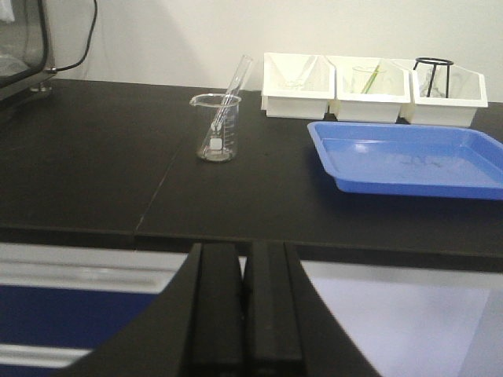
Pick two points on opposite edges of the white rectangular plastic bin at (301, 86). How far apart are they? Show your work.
Physical size ≈ 15.1 cm
Edge pixels: (263, 84), (334, 88)
Size in the image = √((334 - 263)² + (88 - 84)²) = 71 px
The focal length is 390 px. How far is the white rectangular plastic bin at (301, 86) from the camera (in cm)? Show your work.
Depth = focal length × physical size / size in the image = 390 × 15.1 / 71 = 82.9 cm
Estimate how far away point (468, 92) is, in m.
0.863
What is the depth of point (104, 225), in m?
0.453
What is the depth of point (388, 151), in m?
0.701
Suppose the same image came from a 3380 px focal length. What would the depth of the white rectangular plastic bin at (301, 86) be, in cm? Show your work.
Depth = focal length × physical size / size in the image = 3380 × 15.1 / 71 = 718.8 cm
